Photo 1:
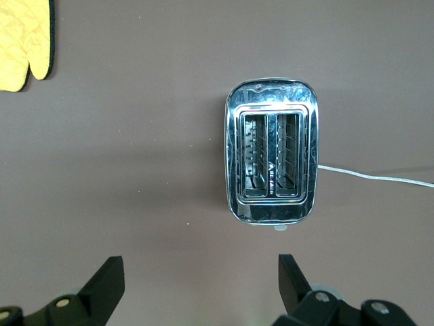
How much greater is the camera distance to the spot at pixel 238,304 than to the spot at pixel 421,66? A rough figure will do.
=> 129 mm
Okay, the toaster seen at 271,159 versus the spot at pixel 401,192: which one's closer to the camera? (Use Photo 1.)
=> The toaster seen at 271,159
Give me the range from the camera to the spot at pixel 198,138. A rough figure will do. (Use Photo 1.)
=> 619 mm
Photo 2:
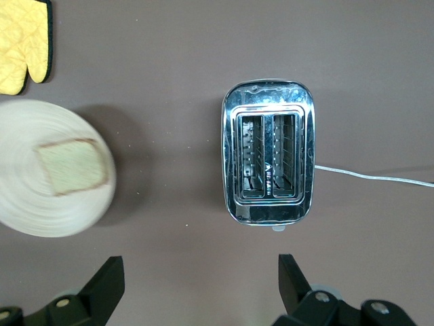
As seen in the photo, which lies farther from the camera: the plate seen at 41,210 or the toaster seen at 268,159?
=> The plate
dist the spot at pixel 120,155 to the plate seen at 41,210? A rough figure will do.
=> 237 mm
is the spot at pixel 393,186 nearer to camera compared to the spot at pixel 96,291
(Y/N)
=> N
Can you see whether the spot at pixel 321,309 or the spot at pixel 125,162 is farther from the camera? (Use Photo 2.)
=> The spot at pixel 125,162
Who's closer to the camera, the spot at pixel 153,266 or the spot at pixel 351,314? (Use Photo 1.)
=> The spot at pixel 351,314
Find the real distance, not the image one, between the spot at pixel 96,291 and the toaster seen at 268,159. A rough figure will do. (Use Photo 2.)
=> 360 mm
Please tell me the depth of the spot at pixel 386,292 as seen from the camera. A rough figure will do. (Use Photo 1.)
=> 663 mm
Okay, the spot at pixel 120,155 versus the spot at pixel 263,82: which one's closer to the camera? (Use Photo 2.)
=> The spot at pixel 263,82
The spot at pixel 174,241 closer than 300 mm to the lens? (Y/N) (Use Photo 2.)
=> N
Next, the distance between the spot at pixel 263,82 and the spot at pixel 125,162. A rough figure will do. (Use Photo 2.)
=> 390 mm
